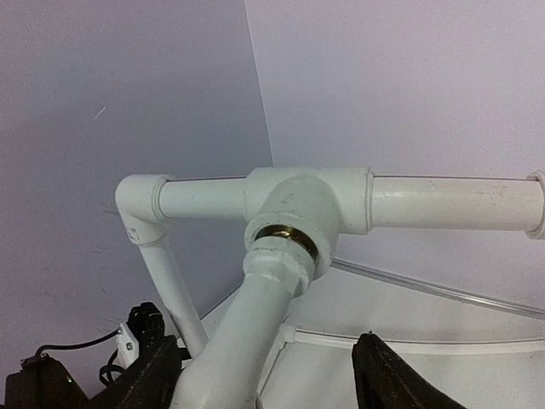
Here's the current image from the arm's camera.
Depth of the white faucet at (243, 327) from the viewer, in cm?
8.3 centimeters
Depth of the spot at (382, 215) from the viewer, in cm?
12.7 centimeters
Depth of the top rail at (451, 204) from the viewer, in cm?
11.2 centimeters
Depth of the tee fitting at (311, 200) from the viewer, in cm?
12.3 centimeters
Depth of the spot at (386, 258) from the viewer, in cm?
62.5 centimeters
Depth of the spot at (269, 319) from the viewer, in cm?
8.9 centimeters
